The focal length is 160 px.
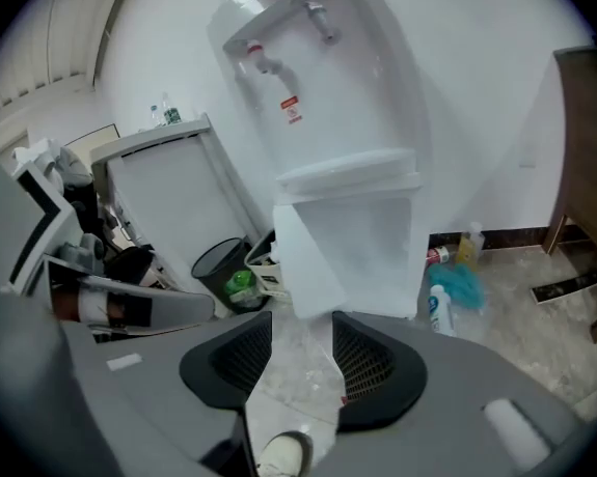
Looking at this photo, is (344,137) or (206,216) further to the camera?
(206,216)

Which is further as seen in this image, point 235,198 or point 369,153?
point 235,198

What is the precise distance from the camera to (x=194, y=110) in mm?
479

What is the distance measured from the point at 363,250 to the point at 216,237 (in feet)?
1.959

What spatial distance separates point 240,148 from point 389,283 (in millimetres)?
676

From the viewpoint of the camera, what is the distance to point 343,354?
3.54 inches

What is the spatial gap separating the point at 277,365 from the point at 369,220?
0.478 m

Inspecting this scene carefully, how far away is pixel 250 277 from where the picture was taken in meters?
0.563

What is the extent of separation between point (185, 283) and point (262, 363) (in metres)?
0.572

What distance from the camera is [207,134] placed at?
53.9cm

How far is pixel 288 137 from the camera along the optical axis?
0.246 meters

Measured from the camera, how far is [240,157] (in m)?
0.562

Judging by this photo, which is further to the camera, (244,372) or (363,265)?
(363,265)

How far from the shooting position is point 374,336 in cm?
6.6

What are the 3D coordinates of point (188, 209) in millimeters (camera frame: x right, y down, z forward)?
(-427, -107, 533)

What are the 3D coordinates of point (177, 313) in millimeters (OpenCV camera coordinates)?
(-89, 56, 93)

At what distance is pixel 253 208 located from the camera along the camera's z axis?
72.7 centimetres
